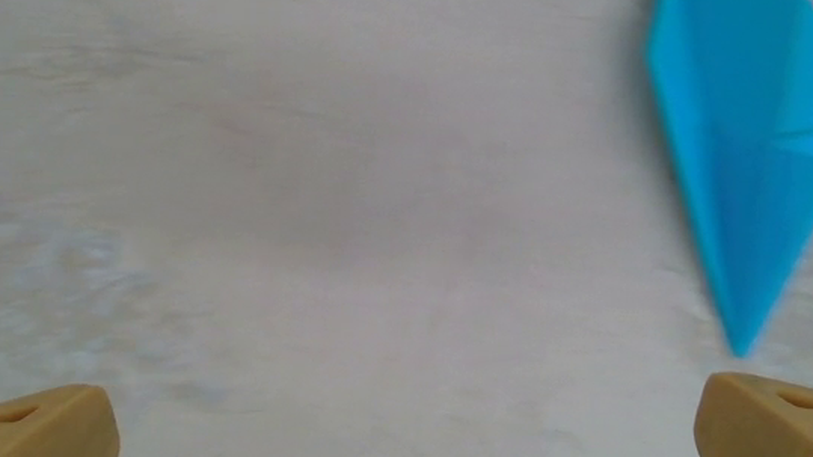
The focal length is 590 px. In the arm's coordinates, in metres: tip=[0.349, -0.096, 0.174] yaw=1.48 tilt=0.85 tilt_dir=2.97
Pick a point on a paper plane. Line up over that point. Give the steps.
Paper plane: pixel (765, 112)
Where the gripper would land: (363, 422)
Offset right in the picture ≈ 0.184 m
Offset up in the picture ≈ 0.137 m
Picture right, in the arm's axes = (cos(yaw), sin(yaw)) = (cos(1.48), sin(1.48)) = (0.091, 0.996)
Picture up, in the arm's axes = (-sin(yaw), cos(yaw)) = (-0.996, 0.091)
Move = offset right × picture right + offset up × picture up = 0.184 × (0.091, 0.996) + 0.137 × (-0.996, 0.091) = (-0.120, 0.196) m
Goal = tip + move = (0.349, -0.096) + (-0.120, 0.196) = (0.229, 0.100) m
Distance to move = √((-0.120)² + 0.196²) = 0.230 m
Lined up before moving (within 0.02 m)? 0.230 ≥ 0.02, so no
